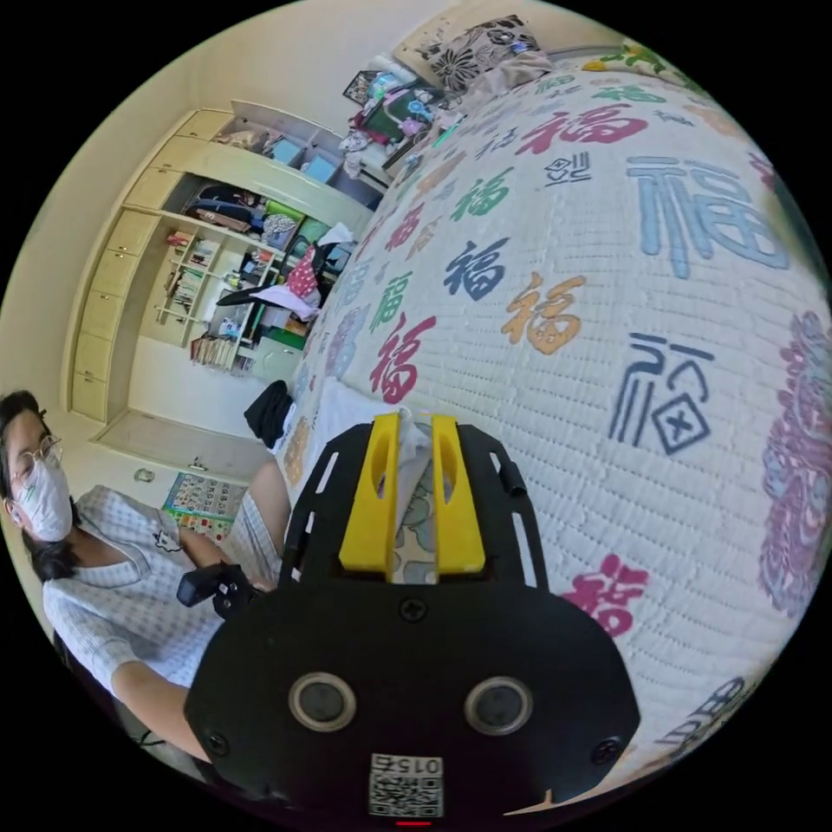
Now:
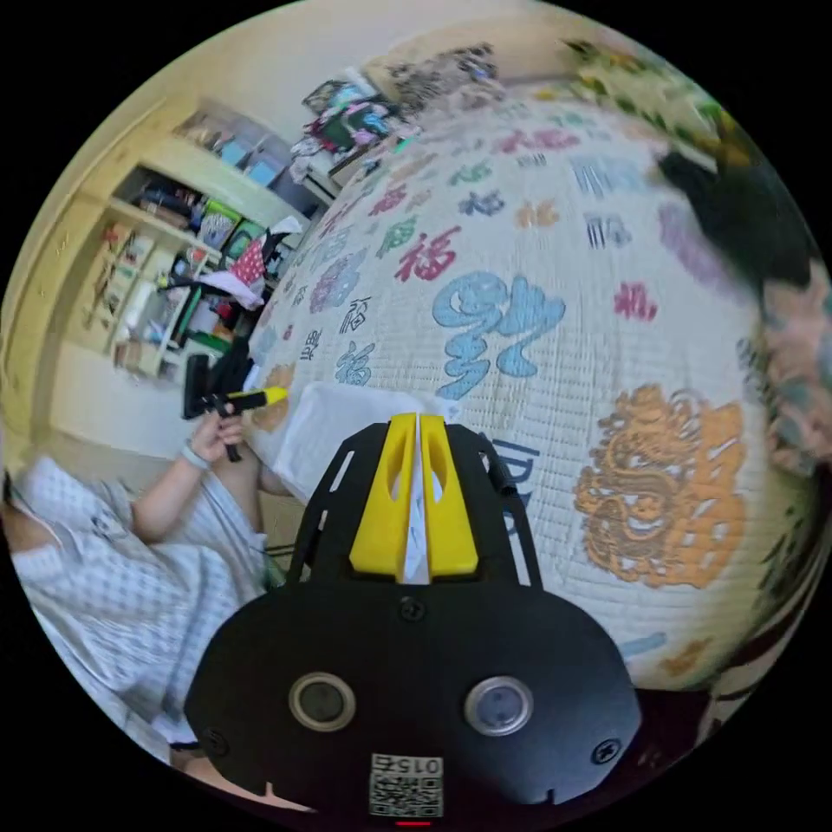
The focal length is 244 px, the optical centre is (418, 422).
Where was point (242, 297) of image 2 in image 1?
[296, 310]
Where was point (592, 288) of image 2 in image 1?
[553, 543]
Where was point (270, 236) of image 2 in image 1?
[319, 248]
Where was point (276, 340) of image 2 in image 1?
[306, 385]
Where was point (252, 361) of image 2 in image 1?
[290, 400]
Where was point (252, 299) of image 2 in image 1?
[307, 311]
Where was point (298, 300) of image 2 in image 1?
[322, 348]
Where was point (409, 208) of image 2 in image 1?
[408, 252]
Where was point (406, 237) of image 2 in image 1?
[391, 311]
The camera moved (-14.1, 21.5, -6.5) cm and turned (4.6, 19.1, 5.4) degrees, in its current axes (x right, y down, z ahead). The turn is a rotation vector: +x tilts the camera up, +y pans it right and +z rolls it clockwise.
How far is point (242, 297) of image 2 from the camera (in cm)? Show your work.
Match in image 1: (296, 310)
Lens distortion: too large to triangulate
Depth by eye: about 98.2 cm
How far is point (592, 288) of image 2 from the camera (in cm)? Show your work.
Match in image 1: (553, 543)
Lens distortion: too large to triangulate
Depth by eye: about 19.7 cm
